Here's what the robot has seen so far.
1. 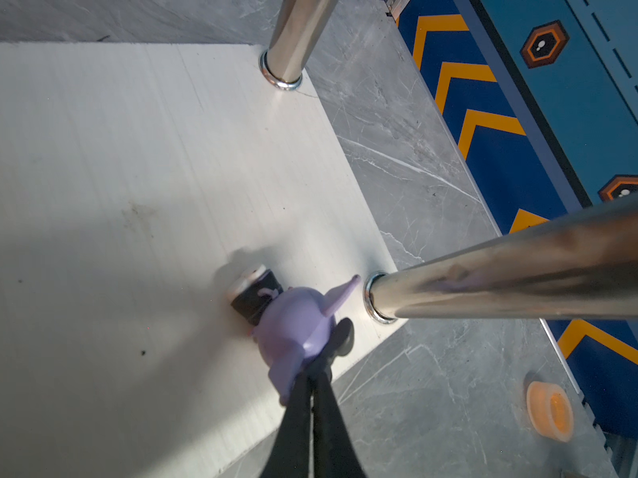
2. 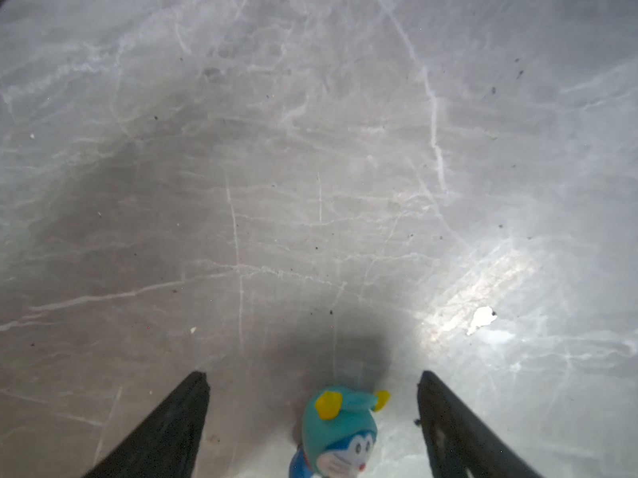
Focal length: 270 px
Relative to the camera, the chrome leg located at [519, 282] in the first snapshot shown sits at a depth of 96 mm.
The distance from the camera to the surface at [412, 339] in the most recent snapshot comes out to 117 mm.
